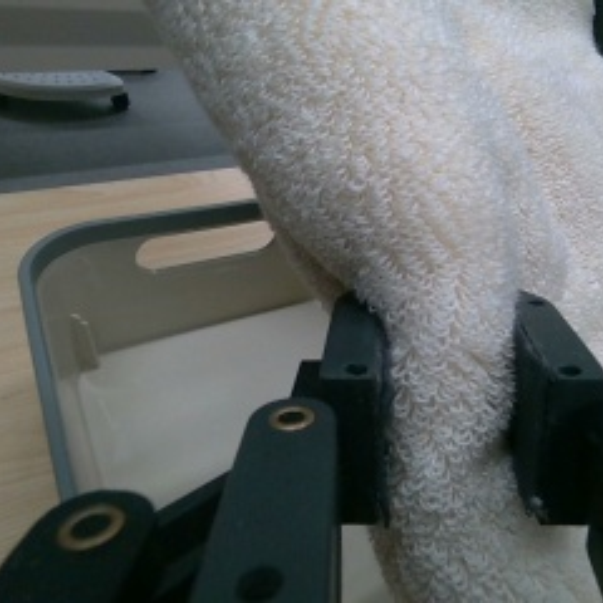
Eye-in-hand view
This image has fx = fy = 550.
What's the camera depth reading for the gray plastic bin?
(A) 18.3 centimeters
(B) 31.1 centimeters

(B) 31.1 centimeters

